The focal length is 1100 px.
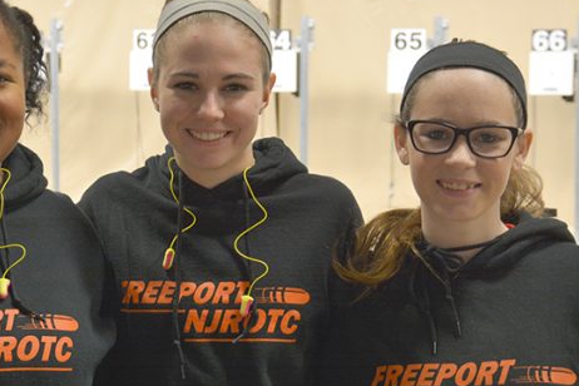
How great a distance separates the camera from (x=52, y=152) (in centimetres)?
1007

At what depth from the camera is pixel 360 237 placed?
1.60 metres

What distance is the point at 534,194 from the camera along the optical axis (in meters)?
1.74

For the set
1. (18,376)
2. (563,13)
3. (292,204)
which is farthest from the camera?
(563,13)

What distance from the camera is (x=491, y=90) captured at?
1.55 m

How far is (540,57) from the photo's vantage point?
888cm

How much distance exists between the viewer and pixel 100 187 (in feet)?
5.48

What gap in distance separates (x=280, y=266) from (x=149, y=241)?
19 cm

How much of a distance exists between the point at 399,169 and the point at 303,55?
1.45 metres

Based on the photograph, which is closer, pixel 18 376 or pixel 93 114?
pixel 18 376

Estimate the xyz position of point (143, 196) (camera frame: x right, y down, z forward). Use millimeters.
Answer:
(-216, 5, 1625)

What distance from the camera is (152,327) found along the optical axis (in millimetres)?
1517

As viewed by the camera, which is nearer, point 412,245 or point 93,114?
point 412,245

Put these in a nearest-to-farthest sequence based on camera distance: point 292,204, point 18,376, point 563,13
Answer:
point 18,376
point 292,204
point 563,13

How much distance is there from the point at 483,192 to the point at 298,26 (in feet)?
28.3

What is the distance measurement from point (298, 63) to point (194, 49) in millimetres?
7930

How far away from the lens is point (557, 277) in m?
1.54

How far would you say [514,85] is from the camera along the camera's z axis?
1574 mm

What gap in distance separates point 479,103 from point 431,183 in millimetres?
126

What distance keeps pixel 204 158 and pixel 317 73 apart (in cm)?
858

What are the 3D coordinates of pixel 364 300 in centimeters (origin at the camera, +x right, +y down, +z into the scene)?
(10, 15, 156)

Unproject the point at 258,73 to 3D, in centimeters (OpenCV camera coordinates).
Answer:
(-4, -17, 160)
